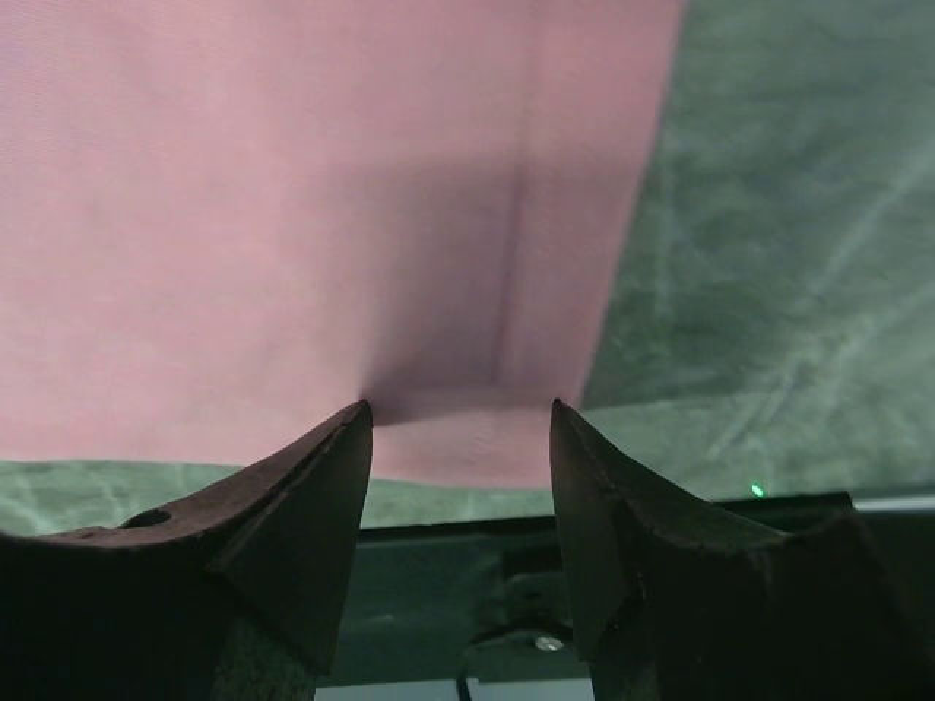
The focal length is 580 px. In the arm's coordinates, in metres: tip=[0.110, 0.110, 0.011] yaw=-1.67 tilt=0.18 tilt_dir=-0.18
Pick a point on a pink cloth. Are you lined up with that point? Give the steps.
Pink cloth: pixel (284, 211)
Spot straight below the gripper: (459, 402)
Offset right in the image ≈ -0.034 m
Offset up in the image ≈ 0.056 m
Image right, in the arm's axes = (cos(yaw), sin(yaw)) = (cos(-1.67), sin(-1.67)) = (-0.099, -0.995)
Image up, in the arm's axes = (-sin(yaw), cos(yaw)) = (0.995, -0.099)
Move = offset right × image right + offset up × image up = -0.034 × (-0.099, -0.995) + 0.056 × (0.995, -0.099) = (0.059, 0.028) m
Target = tip + move = (0.110, 0.110) + (0.059, 0.028) = (0.169, 0.138) m
Length of the move = √(0.059² + 0.028²) = 0.065 m
Lined up (within 0.02 m)? 0.065 ≥ 0.02, so no
